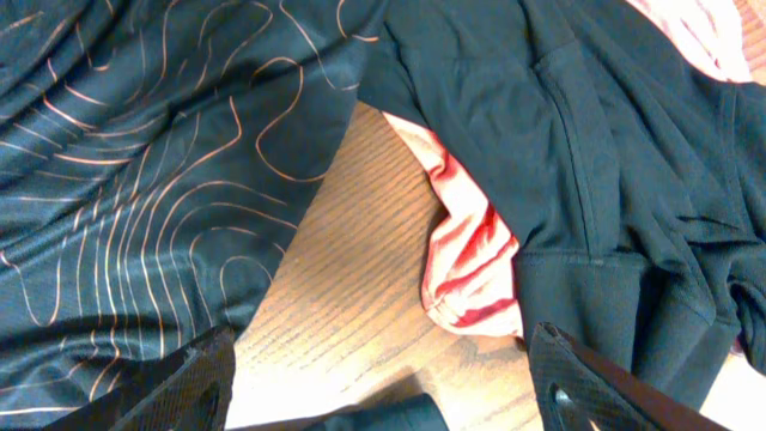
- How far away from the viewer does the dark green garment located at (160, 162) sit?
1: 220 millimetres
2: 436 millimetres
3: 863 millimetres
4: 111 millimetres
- 1
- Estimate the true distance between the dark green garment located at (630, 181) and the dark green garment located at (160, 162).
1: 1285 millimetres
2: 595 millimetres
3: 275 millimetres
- 3
